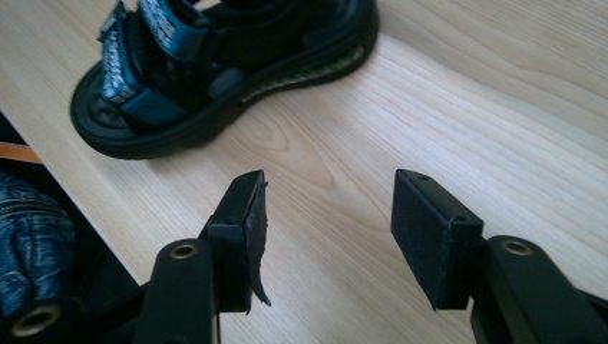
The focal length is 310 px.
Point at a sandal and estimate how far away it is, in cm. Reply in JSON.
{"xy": [260, 32], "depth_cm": 14.3}
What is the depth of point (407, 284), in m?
0.157
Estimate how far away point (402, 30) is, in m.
0.200
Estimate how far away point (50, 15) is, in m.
0.262
